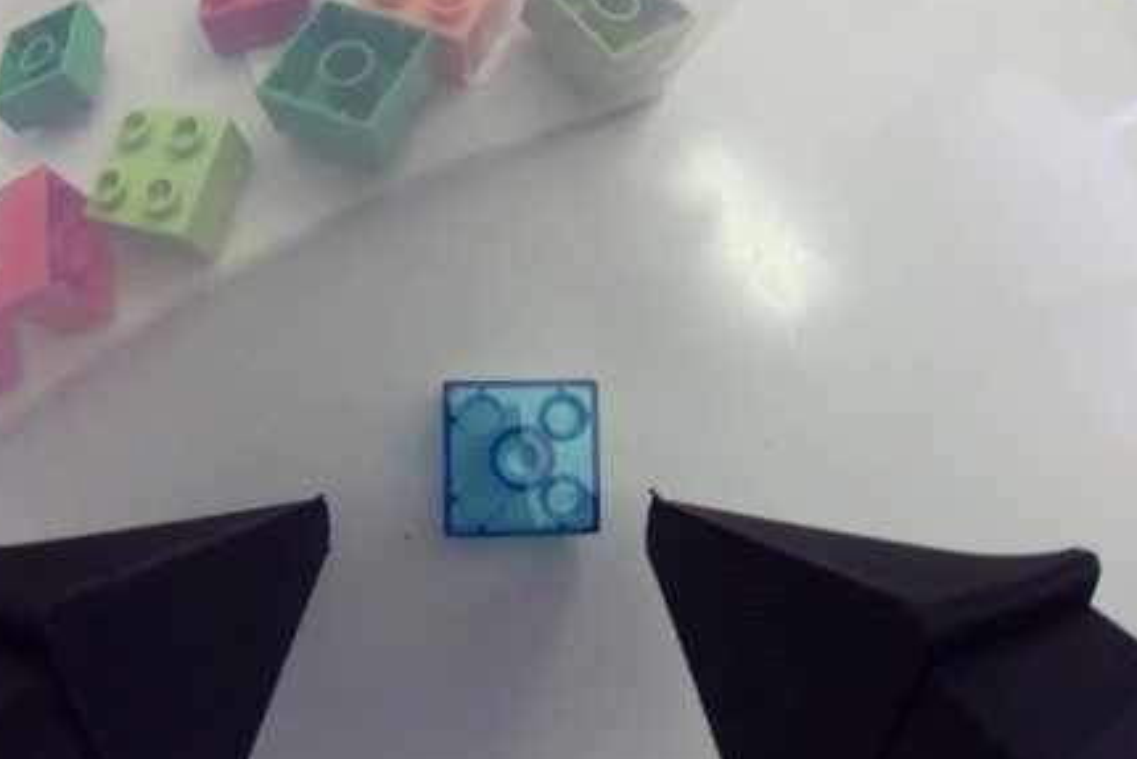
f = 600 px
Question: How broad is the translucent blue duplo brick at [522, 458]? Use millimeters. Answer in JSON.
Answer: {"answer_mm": 31}

